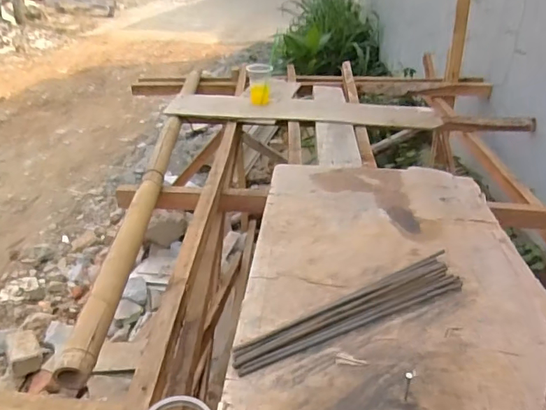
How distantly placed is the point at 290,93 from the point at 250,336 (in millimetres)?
1289

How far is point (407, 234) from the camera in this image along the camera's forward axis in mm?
941

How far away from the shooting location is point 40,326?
7.154ft

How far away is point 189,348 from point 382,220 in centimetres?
46.0

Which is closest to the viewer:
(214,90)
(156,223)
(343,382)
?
(343,382)

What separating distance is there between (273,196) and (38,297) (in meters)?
1.785

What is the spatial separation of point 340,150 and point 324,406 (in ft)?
2.854

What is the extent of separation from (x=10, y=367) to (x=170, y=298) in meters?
1.452

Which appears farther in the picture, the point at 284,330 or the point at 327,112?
the point at 327,112

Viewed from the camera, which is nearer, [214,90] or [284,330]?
[284,330]

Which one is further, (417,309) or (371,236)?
(371,236)

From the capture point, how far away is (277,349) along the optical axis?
67.3cm

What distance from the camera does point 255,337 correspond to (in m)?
0.701

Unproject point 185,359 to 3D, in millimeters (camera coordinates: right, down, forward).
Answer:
(-151, 266, 834)

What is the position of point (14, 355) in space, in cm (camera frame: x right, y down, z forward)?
(-100.4, 58.2, 187.6)

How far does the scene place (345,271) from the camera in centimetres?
83.9

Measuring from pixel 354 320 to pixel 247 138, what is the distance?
1874 millimetres

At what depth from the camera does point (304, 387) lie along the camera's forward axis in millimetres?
622

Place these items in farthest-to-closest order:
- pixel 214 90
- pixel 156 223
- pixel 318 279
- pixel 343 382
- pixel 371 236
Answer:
pixel 156 223 > pixel 214 90 > pixel 371 236 > pixel 318 279 > pixel 343 382

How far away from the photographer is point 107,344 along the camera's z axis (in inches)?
72.14

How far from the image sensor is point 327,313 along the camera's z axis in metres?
0.729

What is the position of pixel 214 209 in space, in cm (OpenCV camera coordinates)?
(-14.2, 1.1, 116.9)

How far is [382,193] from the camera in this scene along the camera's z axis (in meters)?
1.113
